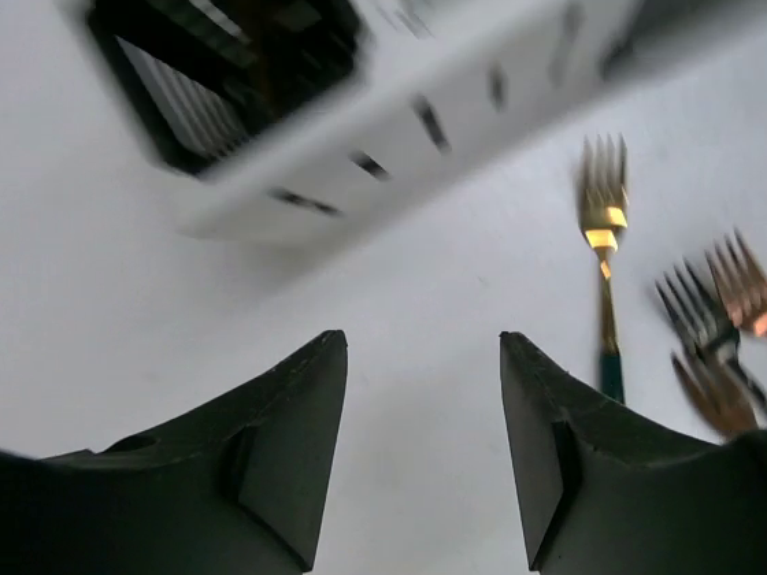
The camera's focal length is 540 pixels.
> Quick sanity check: is the gold fork at <751, 297> closer than 30 centimeters to the end effector tips? Write 1 for yes and 0 for no.
1
> Tell me the sideways distance I'd have to cover to line up with the brown fork at <711, 389>. Use cm. Roughly is fine.
right 15 centimeters
> the black fork at <704, 327> less than 10 centimeters from the end effector fingertips
Write 1 for yes and 0 for no.
0
> Moving forward 7 centimeters along where it's aimed, does the hand stay short of the brown fork at <711, 389>? Write 1 for yes and 0 for no.
0
